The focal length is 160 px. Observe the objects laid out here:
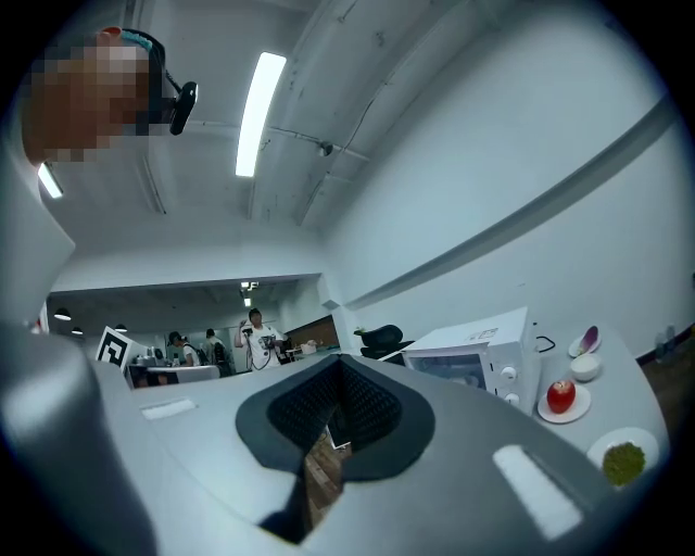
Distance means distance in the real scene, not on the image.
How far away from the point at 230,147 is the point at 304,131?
973mm

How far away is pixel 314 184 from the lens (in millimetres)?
2325

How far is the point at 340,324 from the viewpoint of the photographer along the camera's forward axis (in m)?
2.786

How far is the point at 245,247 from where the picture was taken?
2.419 m

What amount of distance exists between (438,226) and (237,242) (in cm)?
280.1

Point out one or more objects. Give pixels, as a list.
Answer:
- microwave (478, 353)

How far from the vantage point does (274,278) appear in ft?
8.437

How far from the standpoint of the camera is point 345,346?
2674 mm

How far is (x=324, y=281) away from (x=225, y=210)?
2.217 meters

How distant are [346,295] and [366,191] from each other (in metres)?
1.606

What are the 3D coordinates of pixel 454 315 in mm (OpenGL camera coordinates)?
(1039, -388, -1382)

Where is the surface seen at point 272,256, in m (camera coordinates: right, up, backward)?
(-1.233, 0.303, -2.582)

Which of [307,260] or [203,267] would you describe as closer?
[203,267]

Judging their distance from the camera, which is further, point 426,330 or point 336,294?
point 336,294

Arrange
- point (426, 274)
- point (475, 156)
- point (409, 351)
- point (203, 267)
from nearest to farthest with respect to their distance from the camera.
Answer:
point (409, 351), point (475, 156), point (426, 274), point (203, 267)

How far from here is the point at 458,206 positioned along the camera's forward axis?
3.769ft

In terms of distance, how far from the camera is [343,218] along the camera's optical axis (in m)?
2.555

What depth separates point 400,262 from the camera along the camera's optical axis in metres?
1.739
